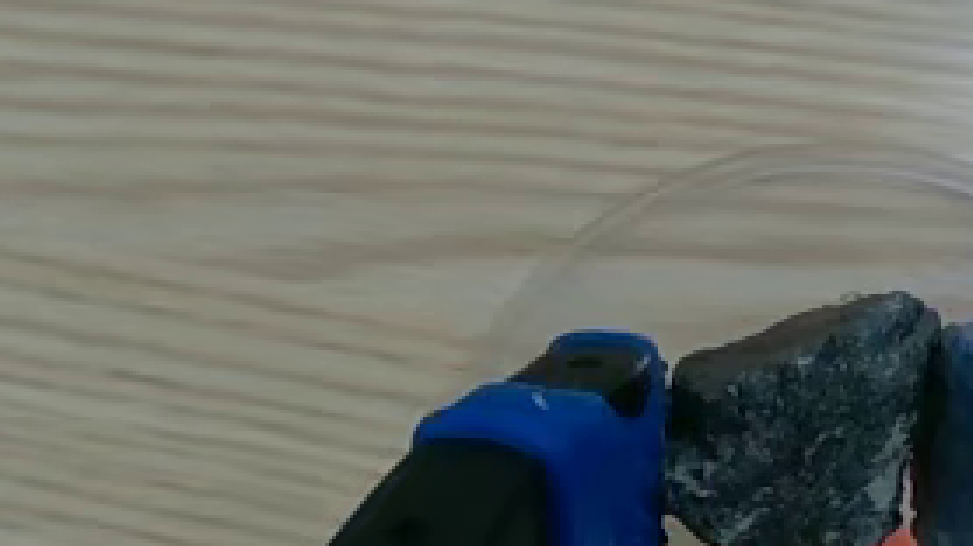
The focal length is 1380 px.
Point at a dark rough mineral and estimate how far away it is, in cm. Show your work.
Position in the image: (792, 414)
Opposite edges: (668, 505), (914, 412)
Span in pixels = sqrt((914 - 668)**2 + (505 - 412)**2) = 263 px
Actual span ~ 2.6 cm
Distance from the camera = focal length * actual span / span in pixels = 1380 * 2.6 / 263 = 13.6 cm
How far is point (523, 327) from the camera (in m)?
0.164
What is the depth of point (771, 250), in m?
0.163
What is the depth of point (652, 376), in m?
0.130
